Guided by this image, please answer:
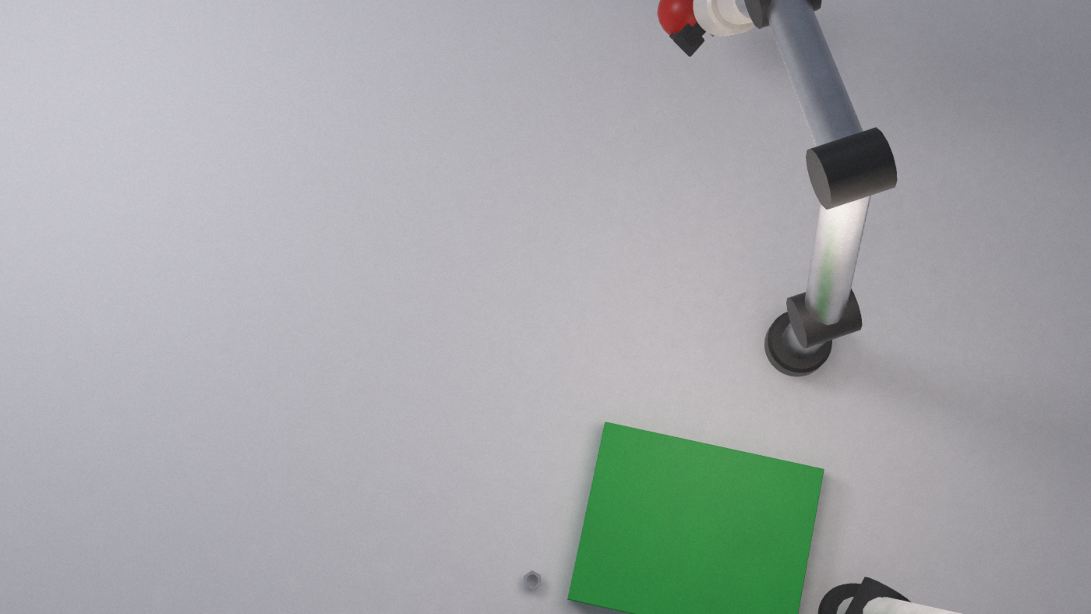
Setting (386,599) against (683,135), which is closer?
(386,599)

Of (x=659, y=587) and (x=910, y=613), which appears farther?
(x=659, y=587)

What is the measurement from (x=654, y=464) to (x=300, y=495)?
40.2cm

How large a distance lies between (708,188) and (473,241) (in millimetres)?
285

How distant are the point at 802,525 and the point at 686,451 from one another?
5.96 inches

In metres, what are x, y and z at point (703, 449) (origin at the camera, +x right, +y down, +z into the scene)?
(0.178, 0.160, 1.726)

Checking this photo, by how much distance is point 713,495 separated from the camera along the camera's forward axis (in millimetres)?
1715

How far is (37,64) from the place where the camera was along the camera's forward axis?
184.6 cm

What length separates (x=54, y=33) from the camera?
6.081 ft

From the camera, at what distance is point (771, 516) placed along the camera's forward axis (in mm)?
1710

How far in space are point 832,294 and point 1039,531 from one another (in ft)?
1.46

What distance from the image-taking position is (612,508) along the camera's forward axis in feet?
5.62

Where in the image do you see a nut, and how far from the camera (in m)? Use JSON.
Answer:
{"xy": [532, 587], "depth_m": 1.708}

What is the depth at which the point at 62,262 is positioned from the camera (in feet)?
5.89

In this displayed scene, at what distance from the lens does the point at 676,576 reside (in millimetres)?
1697

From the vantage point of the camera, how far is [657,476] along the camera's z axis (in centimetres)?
171.9

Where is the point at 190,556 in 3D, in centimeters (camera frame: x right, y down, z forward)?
(-39.9, 28.1, 172.5)
